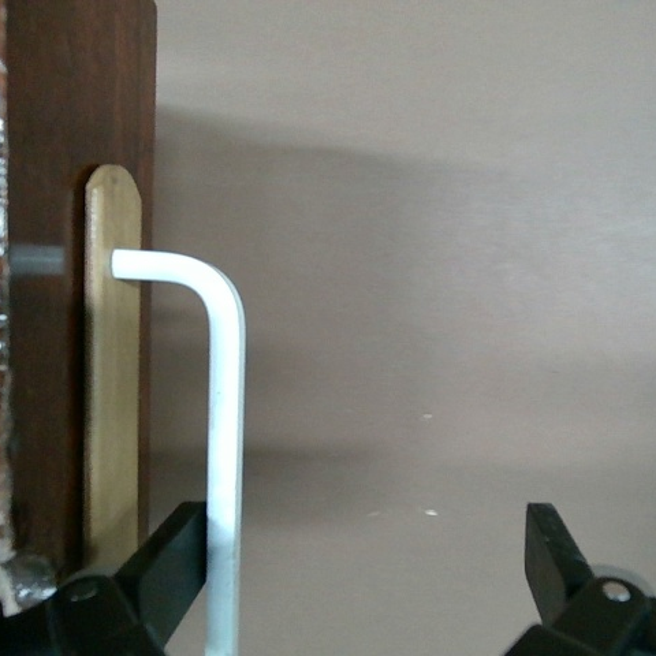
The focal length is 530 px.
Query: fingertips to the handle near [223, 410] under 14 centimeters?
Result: Yep.
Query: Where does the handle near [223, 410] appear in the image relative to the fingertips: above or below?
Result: Above.
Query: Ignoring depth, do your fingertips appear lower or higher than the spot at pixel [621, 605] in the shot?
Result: Higher.
